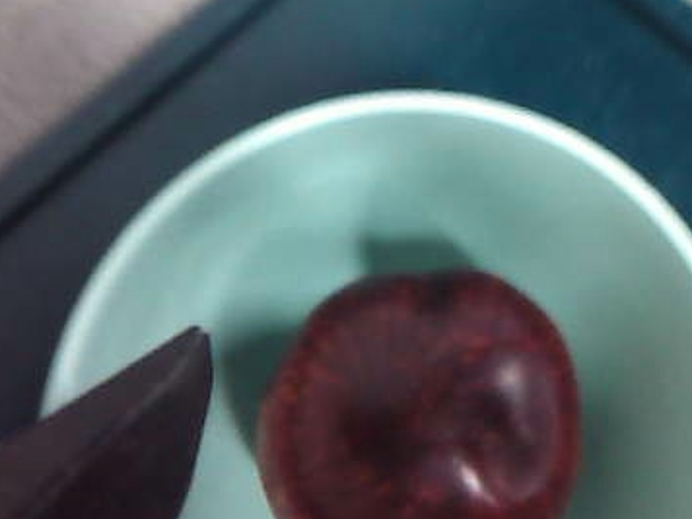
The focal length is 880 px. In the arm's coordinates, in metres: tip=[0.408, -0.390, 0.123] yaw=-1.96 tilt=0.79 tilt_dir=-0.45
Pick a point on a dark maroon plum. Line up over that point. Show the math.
Dark maroon plum: at (420, 430)
Where the gripper would land: (462, 384)
Offset right in the picture ≈ -0.006 m
Offset up in the picture ≈ -0.008 m
Picture right, in the arm's axes = (cos(yaw), sin(yaw)) = (cos(-1.96), sin(-1.96)) = (-0.379, -0.925)
Picture up, in the arm's axes = (-sin(yaw), cos(yaw)) = (0.925, -0.379)
Move = offset right · picture right + offset up · picture up = -0.006 · (-0.379, -0.925) + (-0.008) · (0.925, -0.379) = (-0.005, 0.009) m
Goal = tip + move = (0.408, -0.390) + (-0.005, 0.009) = (0.403, -0.381) m
Length of the move = √((-0.005)² + 0.009²) = 0.010 m
Lined up to begin with (within 0.02 m)? 0.010 < 0.02, so yes
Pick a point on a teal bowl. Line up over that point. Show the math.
Teal bowl: at (609, 212)
Where the gripper would land: (462, 384)
Offset right in the picture ≈ 0.031 m
Offset up in the picture ≈ 0.037 m
Picture right, in the arm's axes = (cos(yaw), sin(yaw)) = (cos(-1.96), sin(-1.96)) = (-0.379, -0.925)
Picture up, in the arm's axes = (-sin(yaw), cos(yaw)) = (0.925, -0.379)
Move = offset right · picture right + offset up · picture up = 0.031 · (-0.379, -0.925) + 0.037 · (0.925, -0.379) = (0.022, -0.043) m
Goal = tip + move = (0.408, -0.390) + (0.022, -0.043) = (0.430, -0.433) m
Length of the move = √(0.022² + (-0.043)²) = 0.048 m
Lined up to begin with (within 0.02 m)? 0.048 ≥ 0.02, so no
